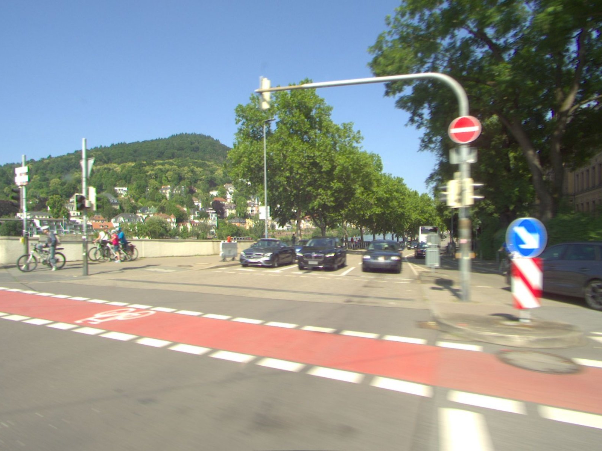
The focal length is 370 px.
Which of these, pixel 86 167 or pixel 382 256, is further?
pixel 382 256

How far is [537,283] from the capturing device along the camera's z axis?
573cm

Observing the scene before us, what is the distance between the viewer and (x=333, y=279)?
13.6 meters

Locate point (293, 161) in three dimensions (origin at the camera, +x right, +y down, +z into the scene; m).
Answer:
(-0.69, -5.57, 33.25)

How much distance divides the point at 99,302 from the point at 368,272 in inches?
447

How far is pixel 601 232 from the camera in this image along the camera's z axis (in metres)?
14.5

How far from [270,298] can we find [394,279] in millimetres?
6532

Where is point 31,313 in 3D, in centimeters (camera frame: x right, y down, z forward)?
(-522, 164, 708)

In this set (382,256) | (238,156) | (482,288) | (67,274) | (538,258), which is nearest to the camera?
(538,258)

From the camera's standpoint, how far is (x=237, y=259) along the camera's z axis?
2109 centimetres

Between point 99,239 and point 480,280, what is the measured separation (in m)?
17.8

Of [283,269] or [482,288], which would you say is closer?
[482,288]

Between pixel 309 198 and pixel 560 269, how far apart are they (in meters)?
30.4

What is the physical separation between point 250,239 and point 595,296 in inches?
1023

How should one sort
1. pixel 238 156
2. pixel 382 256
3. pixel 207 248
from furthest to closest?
pixel 238 156, pixel 207 248, pixel 382 256

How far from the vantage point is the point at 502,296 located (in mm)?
10078

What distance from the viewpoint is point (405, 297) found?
31.3 feet

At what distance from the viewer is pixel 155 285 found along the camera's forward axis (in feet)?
36.7

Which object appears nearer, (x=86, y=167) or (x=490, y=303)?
(x=490, y=303)

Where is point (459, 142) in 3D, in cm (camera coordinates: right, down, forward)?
(372, -188, 873)

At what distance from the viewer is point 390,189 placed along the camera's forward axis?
53.5 m

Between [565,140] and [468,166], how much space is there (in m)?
19.5

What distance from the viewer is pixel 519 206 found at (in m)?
22.7
